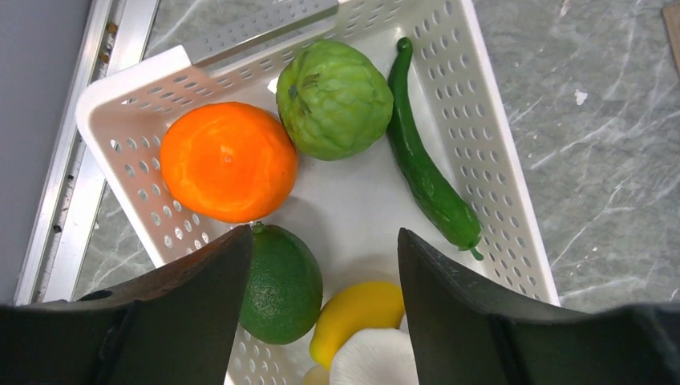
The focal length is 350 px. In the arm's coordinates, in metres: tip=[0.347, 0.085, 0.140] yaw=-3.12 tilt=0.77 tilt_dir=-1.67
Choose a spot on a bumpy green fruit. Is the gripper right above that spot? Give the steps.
Bumpy green fruit: pixel (334, 98)
Going straight down, the gripper lands at: (312, 197)
Error right in the image ≈ 0.009 m
Error up in the image ≈ 0.065 m
Image right, in the arm's axes = (cos(yaw), sin(yaw)) = (cos(-3.12), sin(-3.12)) = (-1.000, -0.022)
Image up, in the arm's axes = (-sin(yaw), cos(yaw)) = (0.022, -1.000)
Move = error right · image right + error up · image up = 0.009 · (-1.000, -0.022) + 0.065 · (0.022, -1.000) = (-0.008, -0.065) m
Goal = tip + move = (0.347, 0.085) + (-0.008, -0.065) = (0.339, 0.020) m
Length of the move = √((-0.008)² + (-0.065)²) = 0.065 m
Lined up (within 0.02 m)? 0.065 ≥ 0.02, so no
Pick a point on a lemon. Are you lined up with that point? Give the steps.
Lemon: pixel (358, 313)
Going straight down, the gripper lands at: (312, 197)
Error right in the image ≈ 0.029 m
Error up in the image ≈ -0.072 m
Image right, in the arm's axes = (cos(yaw), sin(yaw)) = (cos(-3.12), sin(-3.12)) = (-1.000, -0.022)
Image up, in the arm's axes = (-sin(yaw), cos(yaw)) = (0.022, -1.000)
Move = error right · image right + error up · image up = 0.029 · (-1.000, -0.022) + (-0.072) · (0.022, -1.000) = (-0.031, 0.071) m
Goal = tip + move = (0.347, 0.085) + (-0.031, 0.071) = (0.316, 0.156) m
Length of the move = √((-0.031)² + 0.071²) = 0.077 m
Lined up (within 0.02 m)? 0.077 ≥ 0.02, so no
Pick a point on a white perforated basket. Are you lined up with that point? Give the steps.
White perforated basket: pixel (497, 144)
Going straight down, the gripper lands at: (312, 197)
Error right in the image ≈ 0.105 m
Error up in the image ≈ 0.042 m
Image right, in the arm's axes = (cos(yaw), sin(yaw)) = (cos(-3.12), sin(-3.12)) = (-1.000, -0.022)
Image up, in the arm's axes = (-sin(yaw), cos(yaw)) = (0.022, -1.000)
Move = error right · image right + error up · image up = 0.105 · (-1.000, -0.022) + 0.042 · (0.022, -1.000) = (-0.104, -0.044) m
Goal = tip + move = (0.347, 0.085) + (-0.104, -0.044) = (0.243, 0.041) m
Length of the move = √((-0.104)² + (-0.044)²) = 0.113 m
Lined up (within 0.02 m)? 0.113 ≥ 0.02, so no
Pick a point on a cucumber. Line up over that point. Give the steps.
Cucumber: pixel (430, 172)
Going straight down, the gripper lands at: (312, 197)
Error right in the image ≈ 0.083 m
Error up in the image ≈ 0.022 m
Image right, in the arm's axes = (cos(yaw), sin(yaw)) = (cos(-3.12), sin(-3.12)) = (-1.000, -0.022)
Image up, in the arm's axes = (-sin(yaw), cos(yaw)) = (0.022, -1.000)
Move = error right · image right + error up · image up = 0.083 · (-1.000, -0.022) + 0.022 · (0.022, -1.000) = (-0.083, -0.024) m
Goal = tip + move = (0.347, 0.085) + (-0.083, -0.024) = (0.264, 0.061) m
Length of the move = √((-0.083)² + (-0.024)²) = 0.086 m
Lined up already (within 0.02 m)? 0.086 ≥ 0.02, so no
